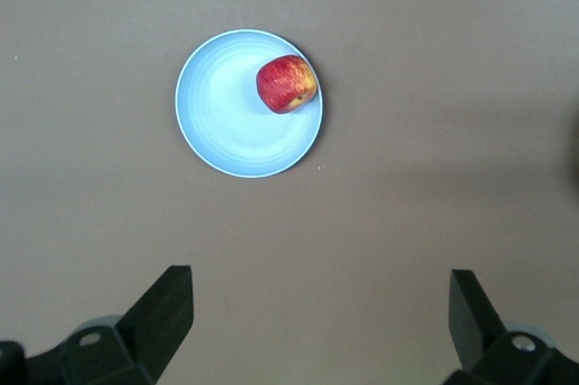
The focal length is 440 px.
Operator: Distance between end-effector fingertips and the apple (mm)?
Robot: 386 mm in a straight line.
